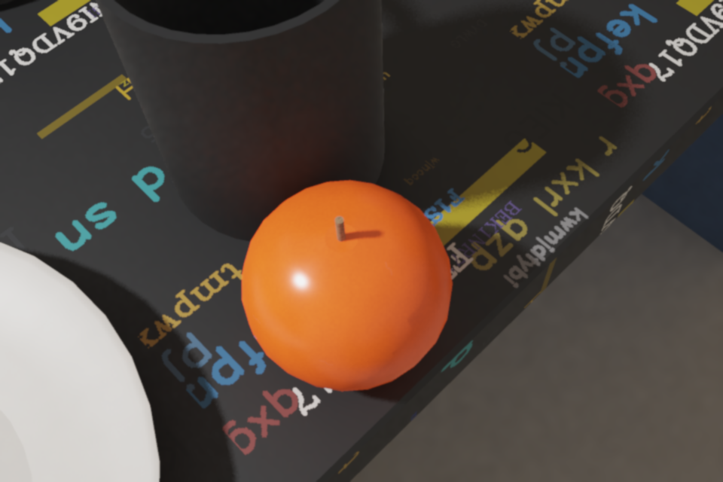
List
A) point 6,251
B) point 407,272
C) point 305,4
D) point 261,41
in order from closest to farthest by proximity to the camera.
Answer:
point 261,41 → point 407,272 → point 6,251 → point 305,4

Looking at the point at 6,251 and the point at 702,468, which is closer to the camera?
the point at 6,251

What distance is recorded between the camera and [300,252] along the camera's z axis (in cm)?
24.1

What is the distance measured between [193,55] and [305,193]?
0.057 m

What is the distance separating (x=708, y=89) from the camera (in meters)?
0.338

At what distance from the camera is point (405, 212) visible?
252 millimetres

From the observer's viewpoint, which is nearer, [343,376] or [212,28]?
[343,376]

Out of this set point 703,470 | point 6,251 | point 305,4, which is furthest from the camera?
point 703,470

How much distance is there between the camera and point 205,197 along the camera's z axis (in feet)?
0.960

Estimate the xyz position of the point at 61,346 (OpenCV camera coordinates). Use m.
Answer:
(-0.099, 0.034, 0.276)

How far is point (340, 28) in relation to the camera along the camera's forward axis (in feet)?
0.761

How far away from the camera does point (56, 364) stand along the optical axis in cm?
27.6

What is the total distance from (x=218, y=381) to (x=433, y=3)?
189 millimetres

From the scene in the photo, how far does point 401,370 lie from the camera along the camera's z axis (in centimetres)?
25.4

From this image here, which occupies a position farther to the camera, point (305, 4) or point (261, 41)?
point (305, 4)

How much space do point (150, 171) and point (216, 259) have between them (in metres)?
0.049

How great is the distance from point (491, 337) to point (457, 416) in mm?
729

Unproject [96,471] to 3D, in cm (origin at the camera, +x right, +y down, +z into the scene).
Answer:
(-8.1, 7.1, 25.8)

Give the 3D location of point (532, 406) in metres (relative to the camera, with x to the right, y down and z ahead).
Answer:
(0.207, 0.200, 1.019)

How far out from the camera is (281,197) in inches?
11.20

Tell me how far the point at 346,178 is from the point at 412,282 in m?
0.066

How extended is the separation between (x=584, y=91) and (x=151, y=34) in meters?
0.188

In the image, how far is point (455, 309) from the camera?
29.5cm
